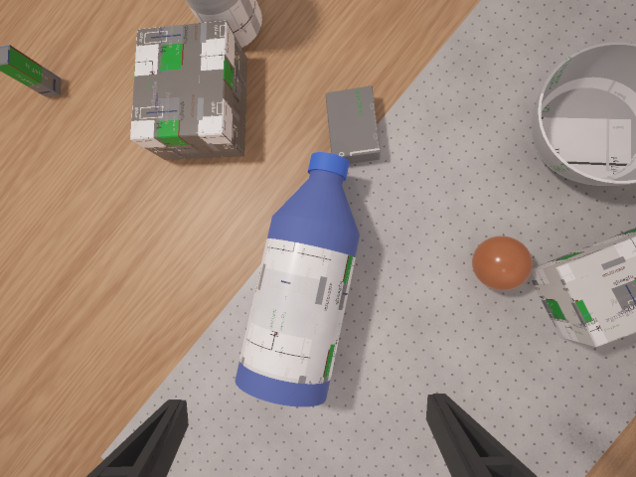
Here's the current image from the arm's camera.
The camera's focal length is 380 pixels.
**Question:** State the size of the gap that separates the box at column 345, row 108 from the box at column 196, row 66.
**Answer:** about 7.4 cm

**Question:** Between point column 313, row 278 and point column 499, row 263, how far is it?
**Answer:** about 12.8 cm

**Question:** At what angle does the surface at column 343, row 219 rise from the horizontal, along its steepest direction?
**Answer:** about 55°

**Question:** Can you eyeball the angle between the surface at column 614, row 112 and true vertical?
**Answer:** about 90°

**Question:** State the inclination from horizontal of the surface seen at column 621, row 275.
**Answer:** about 0°

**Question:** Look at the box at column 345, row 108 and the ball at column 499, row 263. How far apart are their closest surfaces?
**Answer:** about 10.3 cm

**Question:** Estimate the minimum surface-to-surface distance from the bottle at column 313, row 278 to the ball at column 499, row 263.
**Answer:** about 8.5 cm

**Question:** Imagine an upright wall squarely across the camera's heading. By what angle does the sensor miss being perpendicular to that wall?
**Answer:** about 11°

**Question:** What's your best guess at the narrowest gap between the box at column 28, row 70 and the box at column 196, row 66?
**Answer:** about 11.3 cm

